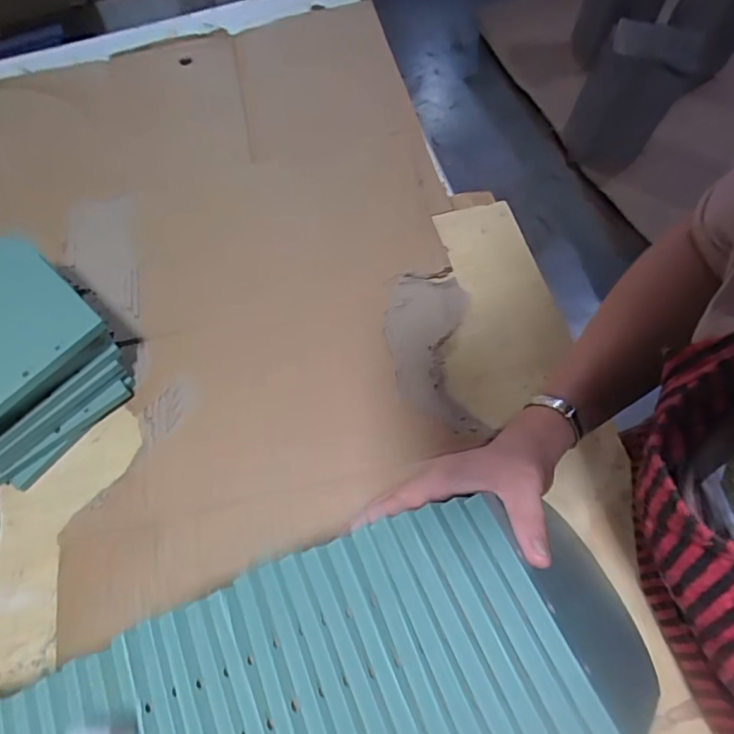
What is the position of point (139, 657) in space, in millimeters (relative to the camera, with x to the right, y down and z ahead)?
(-128, 164, 269)

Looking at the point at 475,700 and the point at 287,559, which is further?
the point at 287,559

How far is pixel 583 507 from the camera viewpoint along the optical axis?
1.481 feet

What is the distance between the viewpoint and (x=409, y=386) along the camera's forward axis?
0.494 meters

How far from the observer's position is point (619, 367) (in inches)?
15.26

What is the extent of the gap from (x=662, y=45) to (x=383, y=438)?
1.383 metres

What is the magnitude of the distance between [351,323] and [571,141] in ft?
4.246

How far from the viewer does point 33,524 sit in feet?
1.478

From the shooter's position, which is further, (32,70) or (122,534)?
(32,70)

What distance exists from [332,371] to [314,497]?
4.88 inches

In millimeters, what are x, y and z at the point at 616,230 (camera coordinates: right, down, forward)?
(751, -411, 1600)

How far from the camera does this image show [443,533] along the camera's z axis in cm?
30.5

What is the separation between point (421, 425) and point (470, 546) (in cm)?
18.3

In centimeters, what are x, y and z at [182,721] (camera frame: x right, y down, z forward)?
(-9.9, 18.9, 25.7)

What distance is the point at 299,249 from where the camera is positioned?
0.931 metres

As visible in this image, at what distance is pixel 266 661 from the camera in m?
0.271

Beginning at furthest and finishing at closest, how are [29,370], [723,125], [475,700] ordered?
[723,125] → [29,370] → [475,700]

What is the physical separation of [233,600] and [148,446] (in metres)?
0.240

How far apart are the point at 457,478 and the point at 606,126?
54.14 inches

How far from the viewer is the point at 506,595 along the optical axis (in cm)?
29.0

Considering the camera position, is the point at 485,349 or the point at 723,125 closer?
the point at 485,349

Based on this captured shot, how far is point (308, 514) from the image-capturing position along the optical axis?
1.478 feet

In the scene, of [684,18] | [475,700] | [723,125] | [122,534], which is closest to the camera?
[475,700]
